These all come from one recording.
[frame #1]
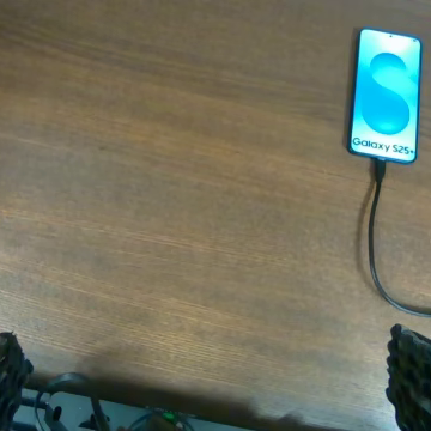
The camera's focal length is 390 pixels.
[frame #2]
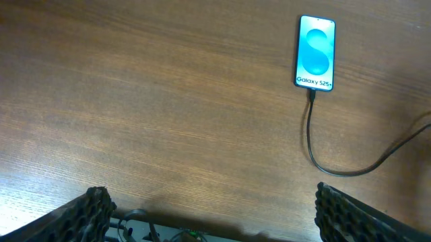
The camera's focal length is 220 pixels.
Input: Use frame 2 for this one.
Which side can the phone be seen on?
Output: Right.
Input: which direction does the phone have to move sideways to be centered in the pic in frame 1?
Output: Left.
